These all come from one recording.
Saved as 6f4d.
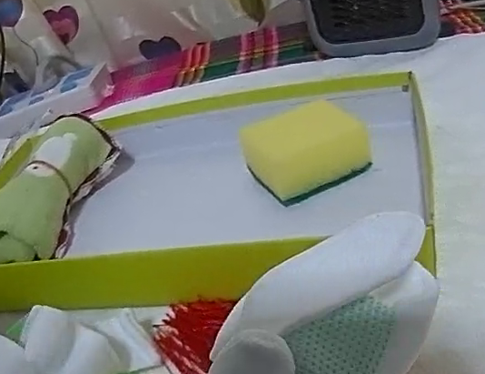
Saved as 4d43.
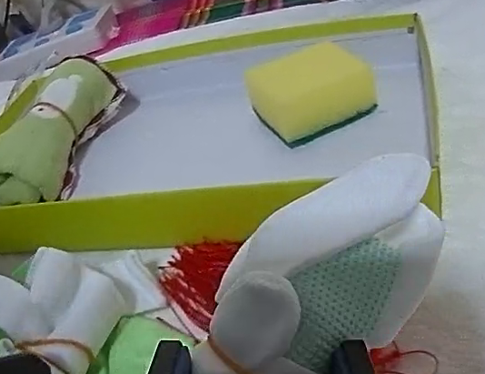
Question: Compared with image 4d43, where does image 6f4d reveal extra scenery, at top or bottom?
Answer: Top

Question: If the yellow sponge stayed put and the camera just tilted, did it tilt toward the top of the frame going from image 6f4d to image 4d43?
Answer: No

